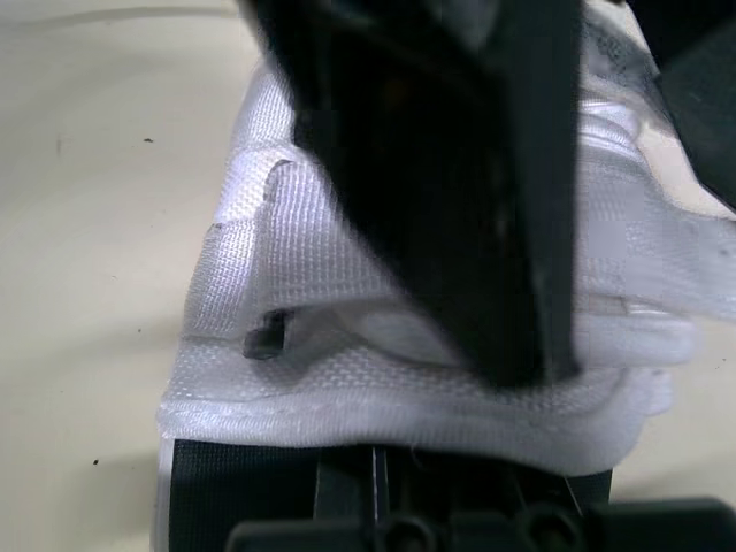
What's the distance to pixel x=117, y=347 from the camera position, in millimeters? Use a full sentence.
The camera sees pixel x=117, y=347 at a depth of 96mm.

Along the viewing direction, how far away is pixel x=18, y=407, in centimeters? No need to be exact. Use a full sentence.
Relative to the camera, pixel x=18, y=407 sits at a depth of 9cm.

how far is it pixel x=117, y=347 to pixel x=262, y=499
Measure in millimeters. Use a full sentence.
Measured point to point, pixel x=117, y=347 and pixel x=262, y=499 are 50mm apart.

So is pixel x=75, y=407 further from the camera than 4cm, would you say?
yes

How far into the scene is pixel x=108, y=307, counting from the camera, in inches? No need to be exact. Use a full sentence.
Pixel x=108, y=307 has a depth from the camera of 4in.

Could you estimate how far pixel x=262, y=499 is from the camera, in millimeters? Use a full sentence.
The distance from the camera to pixel x=262, y=499 is 68mm.

